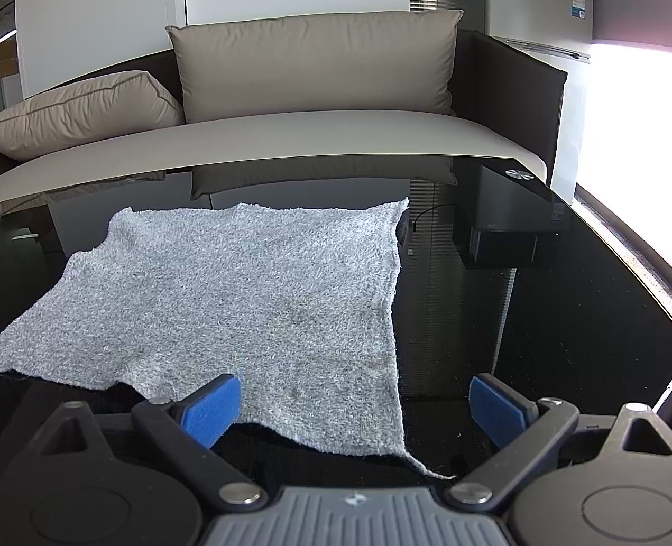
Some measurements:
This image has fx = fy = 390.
1. From the camera, how far is pixel 647,169? Give it in cm. A rough figure will do.
Around 106 cm
2. What depth would a depth sensor at the camera report for pixel 254,167? Give it in cm. A rough figure will do.
Around 55 cm
3. How far from the camera would you say pixel 118,407 is? Give it in cm. A rough figure will do.
Around 20 cm
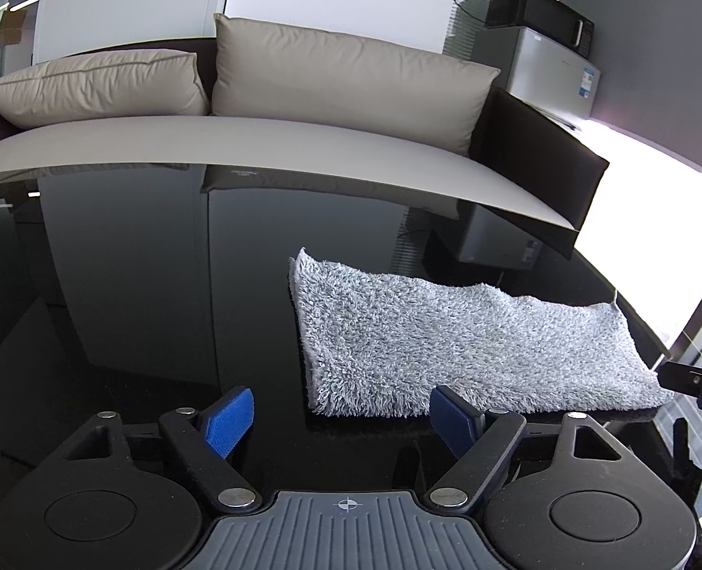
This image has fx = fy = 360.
4. From the camera, how far is pixel 293,507? Give it in cm. A rough figure will do.
Around 6 cm
5. What depth would a depth sensor at the camera report for pixel 440,148? Give it in cm. A rough figure will do.
Around 121 cm
6. How far from the camera would you say pixel 421,227 is? Give it in cm. A rough figure will do.
Around 38 cm
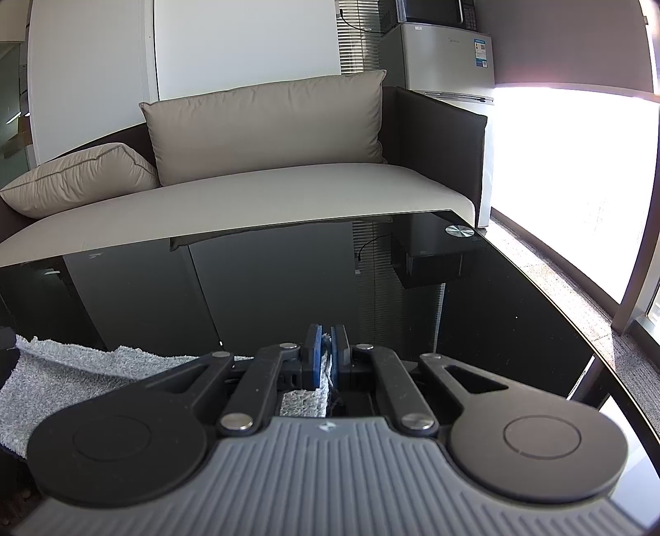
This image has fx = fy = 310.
7. From the camera, how far is pixel 364,291? Give it in cm. A rough figure will do.
Around 28 cm
8. What depth would a depth sensor at the camera report for pixel 299,332? Give it in cm. A rough figure will do.
Around 24 cm
9. How far from the camera would you say pixel 196,158 is? Give it in cm. A rough figure will do.
Around 105 cm
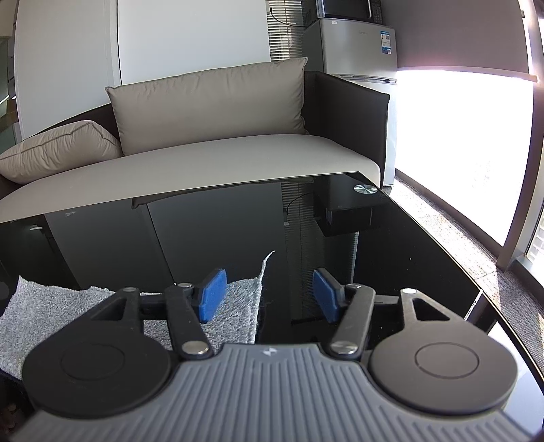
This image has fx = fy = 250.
10. From the camera, how far is pixel 104,278? Give it in cm. A rough figure will do.
Around 25 cm
11. What depth would a depth sensor at the camera report for pixel 165,152? Give it in cm. A rough figure will do.
Around 102 cm
12. How far from the camera would you say pixel 253,16 is? Give it in cm. A rough figure will do.
Around 98 cm
